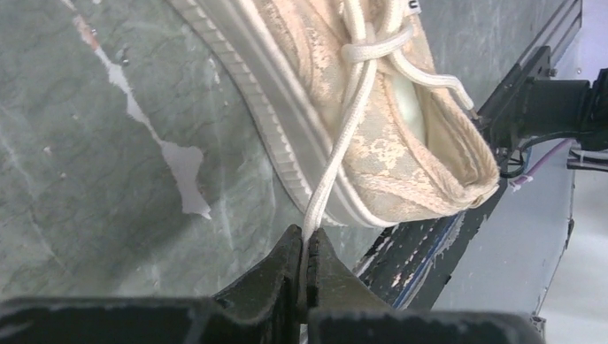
Pixel (x=605, y=250) or pixel (x=379, y=206), farther from camera?
pixel (x=605, y=250)

distance from camera to pixel (x=154, y=101)? Measure in centimeters. Just the number.
14.8

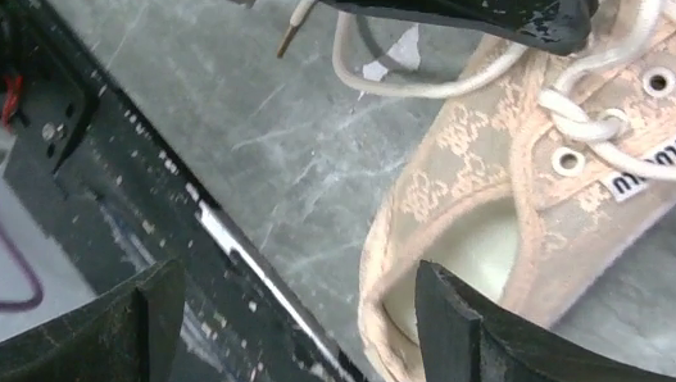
Pixel (x=581, y=353) or pixel (x=317, y=357), farther from camera?
pixel (x=317, y=357)

distance from camera to pixel (x=268, y=204)? Measure in centimeters. Just the number.
29.6

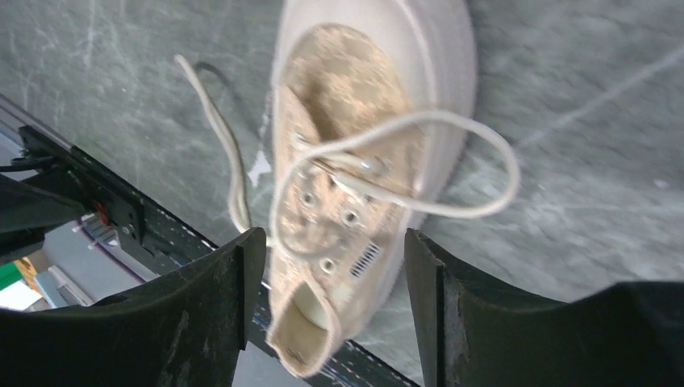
Pixel (x=181, y=152) or pixel (x=81, y=116), farther from camera?
pixel (x=81, y=116)

distance from camera to pixel (x=653, y=352)? Measure in centimeters. Just the number.
3.2

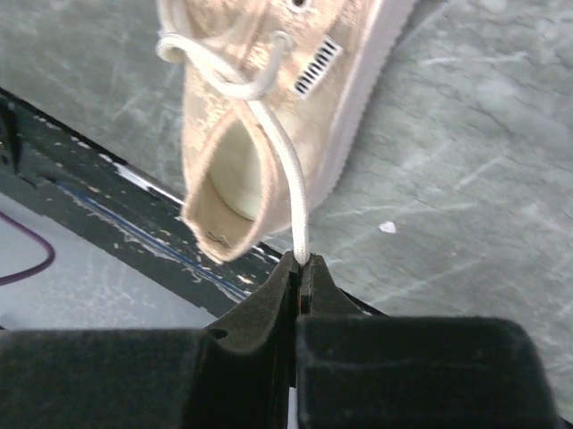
Pixel (x=556, y=257) or pixel (x=15, y=127), farther from camera?
pixel (x=15, y=127)

distance from camera to pixel (x=149, y=185)? Measure in centimeters. Just the number.
32.0

